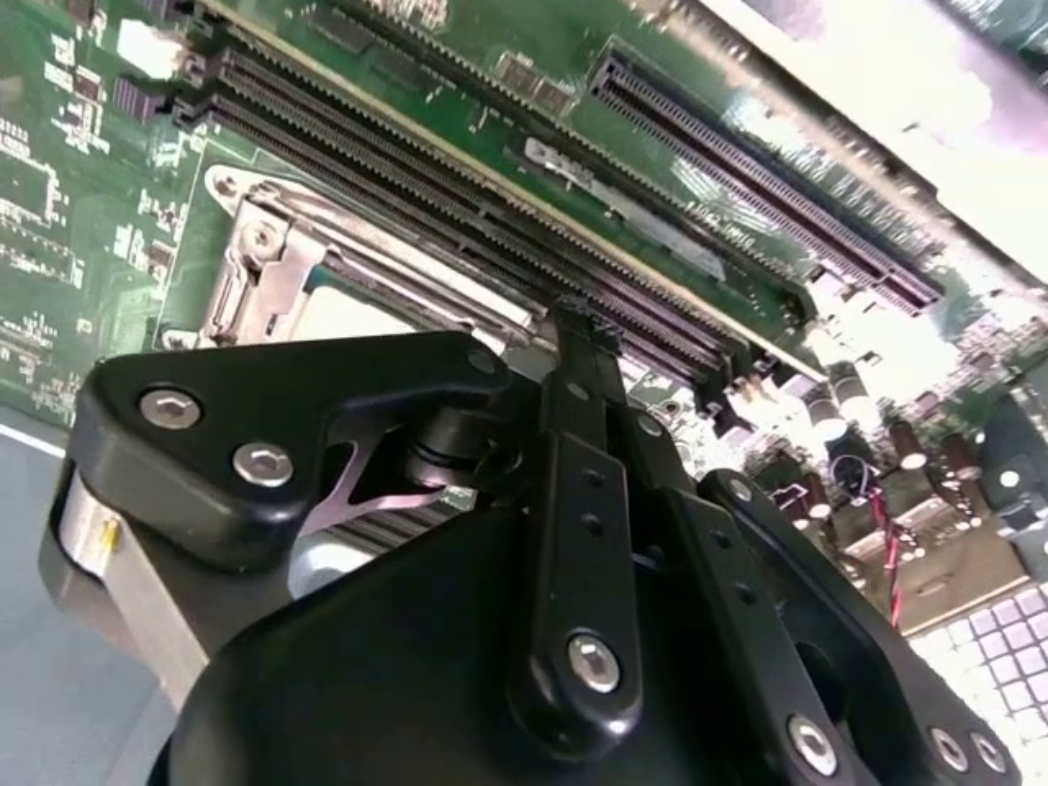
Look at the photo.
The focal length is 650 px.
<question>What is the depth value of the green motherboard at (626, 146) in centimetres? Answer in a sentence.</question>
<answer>Its depth is about 13.5 centimetres.</answer>
